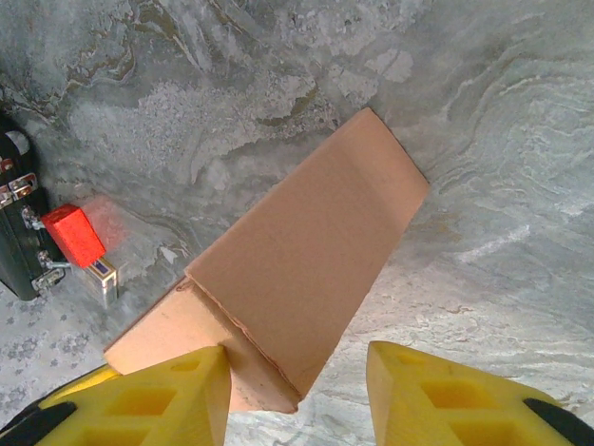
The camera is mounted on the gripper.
<question>Compute the depth of the spot at pixel column 229, row 272 in camera coordinates. (Unit: inches) Return JSON.</question>
<answer>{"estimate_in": 3.4}</answer>
<question>What is the depth value of the spot at pixel column 403, row 391? (Unit: inches) Return JSON.</question>
<answer>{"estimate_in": 2.6}</answer>
<question>Can you tell if the spot at pixel column 270, row 384 is closer to the camera than the spot at pixel column 461, row 341? Return JSON.</question>
<answer>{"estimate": true}</answer>
